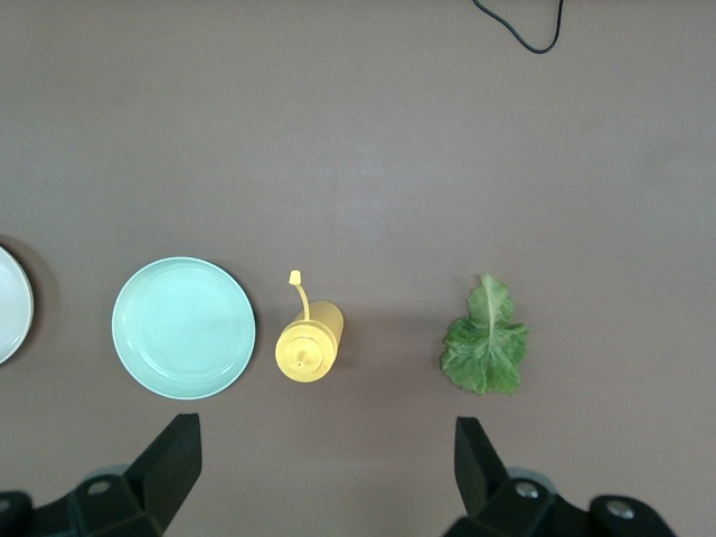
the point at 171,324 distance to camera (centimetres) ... 61
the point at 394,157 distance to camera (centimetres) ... 59
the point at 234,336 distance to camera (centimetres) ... 60
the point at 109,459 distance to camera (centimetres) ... 63
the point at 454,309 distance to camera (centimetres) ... 61
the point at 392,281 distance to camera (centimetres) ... 61
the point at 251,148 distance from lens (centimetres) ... 59
